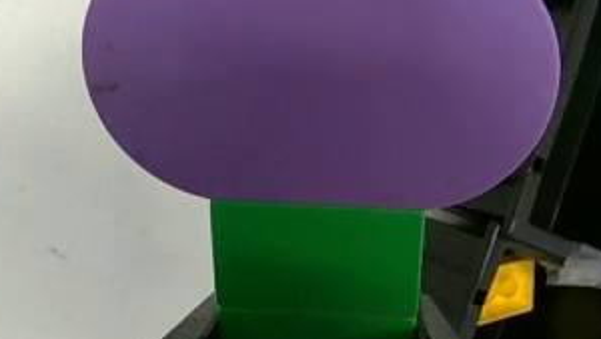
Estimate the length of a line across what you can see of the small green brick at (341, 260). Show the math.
Actual size ≈ 3.2 cm
Edges: (214, 253), (420, 265)
Size in pixels = √((420 - 214)² + (265 - 253)²) = 206 px
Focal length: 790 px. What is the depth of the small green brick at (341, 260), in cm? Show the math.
Distance from the camera = focal length × actual size / size in pixels = 790 × 3.2 / 206 = 12.3 cm
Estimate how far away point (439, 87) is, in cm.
10.0
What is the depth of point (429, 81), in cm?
10.0
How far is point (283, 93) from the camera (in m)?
0.102
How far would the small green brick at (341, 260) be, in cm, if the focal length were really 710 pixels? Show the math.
Distance from the camera = focal length × actual size / size in pixels = 710 × 3.2 / 206 = 11.0 cm
